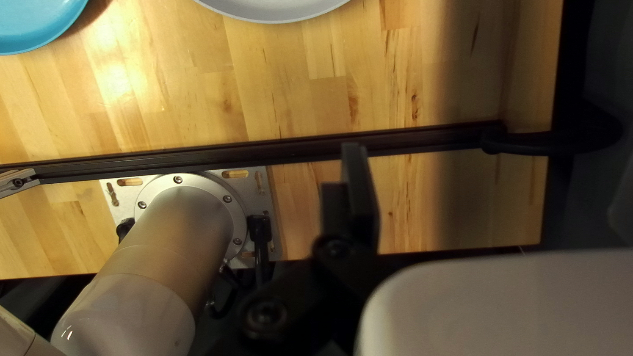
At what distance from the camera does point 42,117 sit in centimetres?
46.2

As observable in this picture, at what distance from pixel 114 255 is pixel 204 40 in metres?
0.208

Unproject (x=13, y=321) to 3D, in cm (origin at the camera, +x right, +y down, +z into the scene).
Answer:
(-16.9, 8.0, 24.8)

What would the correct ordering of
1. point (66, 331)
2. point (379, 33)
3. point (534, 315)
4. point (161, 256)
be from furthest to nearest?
point (379, 33), point (161, 256), point (66, 331), point (534, 315)

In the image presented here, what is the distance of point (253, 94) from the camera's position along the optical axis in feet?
1.434

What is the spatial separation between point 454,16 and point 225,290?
39.6 centimetres

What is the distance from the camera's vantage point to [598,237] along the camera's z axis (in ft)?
1.598

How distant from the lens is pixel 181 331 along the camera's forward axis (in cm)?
33.9

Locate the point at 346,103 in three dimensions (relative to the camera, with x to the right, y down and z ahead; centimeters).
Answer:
(3.0, -7.3, 43.7)

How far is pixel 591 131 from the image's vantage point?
0.403 meters

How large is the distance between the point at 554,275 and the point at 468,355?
0.023 m

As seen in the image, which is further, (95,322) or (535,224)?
(535,224)

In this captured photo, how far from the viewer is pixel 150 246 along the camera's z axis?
0.374 metres

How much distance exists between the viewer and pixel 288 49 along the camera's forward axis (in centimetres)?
41.5

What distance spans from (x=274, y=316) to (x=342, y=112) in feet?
1.191

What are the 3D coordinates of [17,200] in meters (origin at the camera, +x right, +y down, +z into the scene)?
(-0.346, 0.026, 0.513)

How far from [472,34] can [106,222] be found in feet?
1.445

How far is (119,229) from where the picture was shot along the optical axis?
20.08 inches

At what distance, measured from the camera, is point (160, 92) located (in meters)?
0.442

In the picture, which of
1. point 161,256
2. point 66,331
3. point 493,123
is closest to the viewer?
point 66,331

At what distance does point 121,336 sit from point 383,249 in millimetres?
294

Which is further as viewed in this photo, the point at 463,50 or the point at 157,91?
the point at 157,91

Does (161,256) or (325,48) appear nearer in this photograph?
(161,256)
